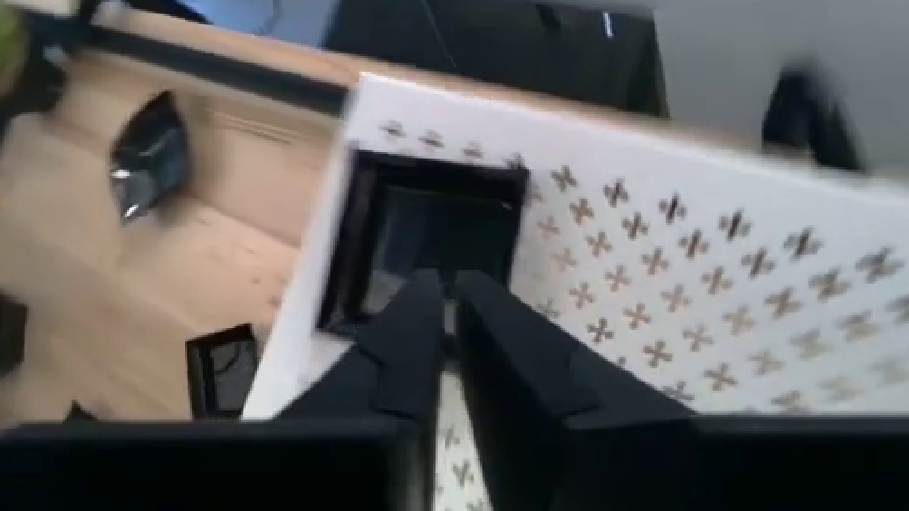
How far ahead of your fingertips is the plate at (424, 234), counting only the way the gripper faces (centimeters)? Format: JSON

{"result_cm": 8.1}

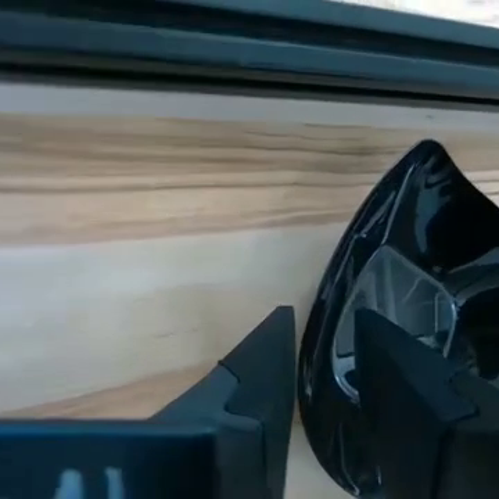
How far ahead of your fingertips is the glossy black leaf-shaped mini plate at (441, 300), counting only the way the gripper faces (centimeters)? Format: JSON

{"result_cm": 3.0}

